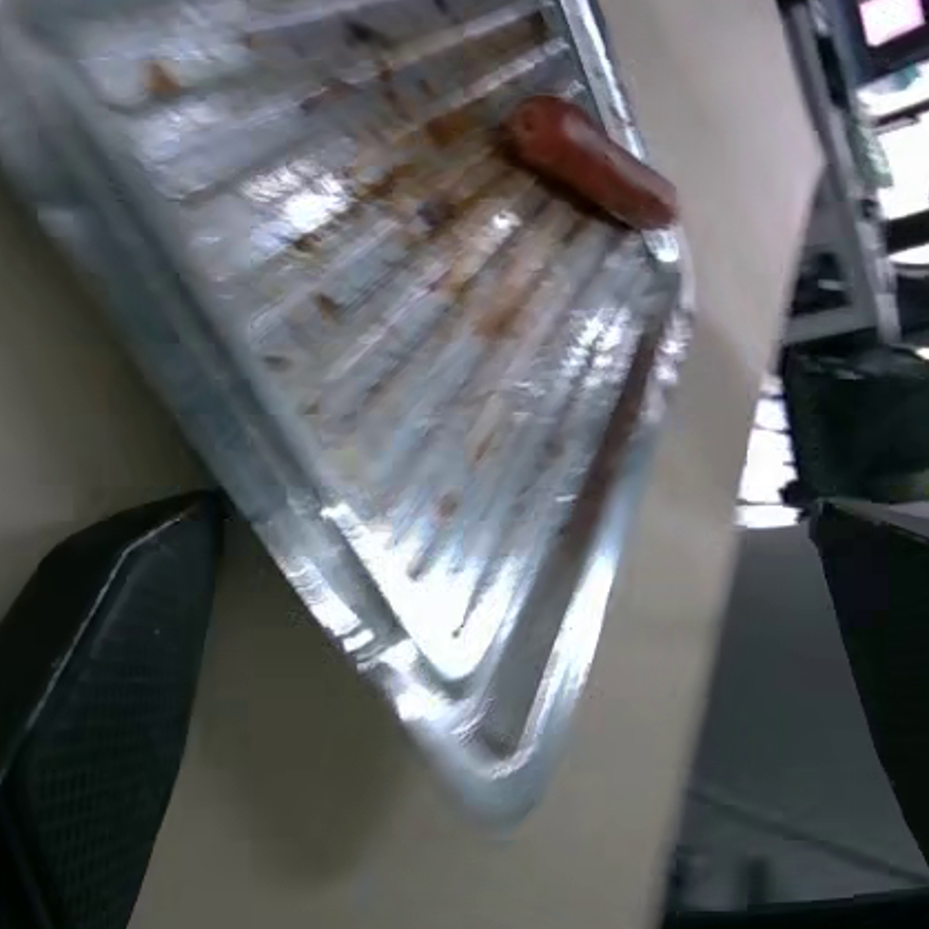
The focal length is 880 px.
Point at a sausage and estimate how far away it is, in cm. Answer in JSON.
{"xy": [555, 138], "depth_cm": 18.8}
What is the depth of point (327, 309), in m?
0.13
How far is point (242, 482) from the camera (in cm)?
9.2
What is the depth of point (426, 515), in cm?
13.5
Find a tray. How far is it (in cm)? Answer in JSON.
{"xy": [415, 360], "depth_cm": 14.3}
